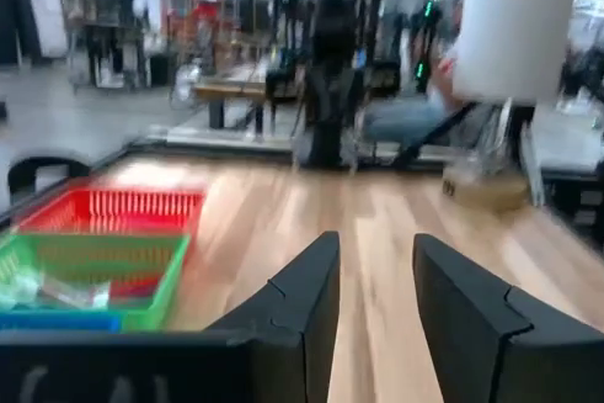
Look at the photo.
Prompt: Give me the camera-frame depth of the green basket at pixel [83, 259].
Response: I'd say 0.363 m.

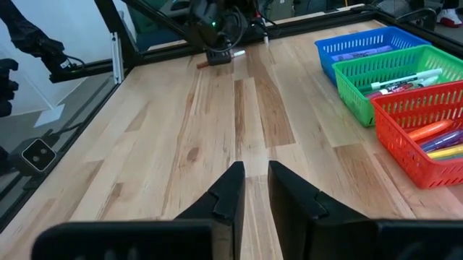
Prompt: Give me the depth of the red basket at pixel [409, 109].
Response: I'd say 0.294 m.

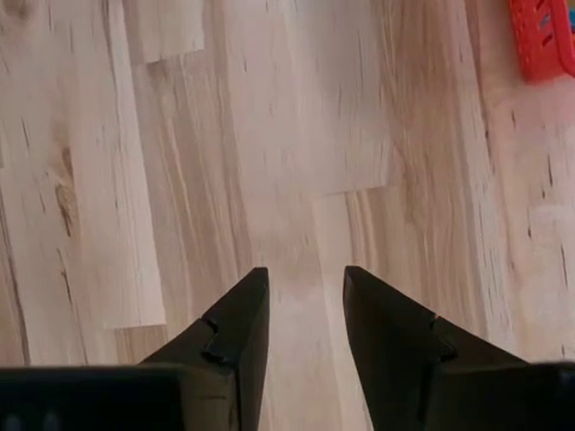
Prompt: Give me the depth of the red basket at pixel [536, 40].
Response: I'd say 0.163 m.

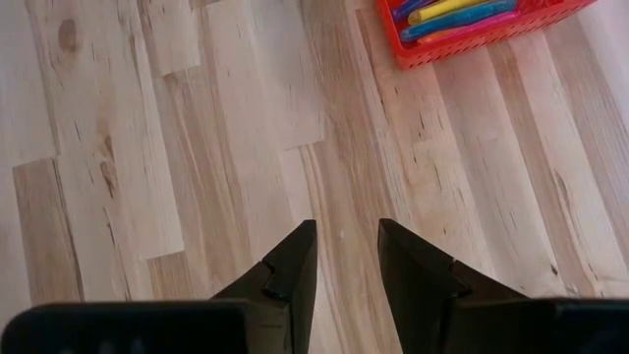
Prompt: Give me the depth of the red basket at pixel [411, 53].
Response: I'd say 0.196 m.

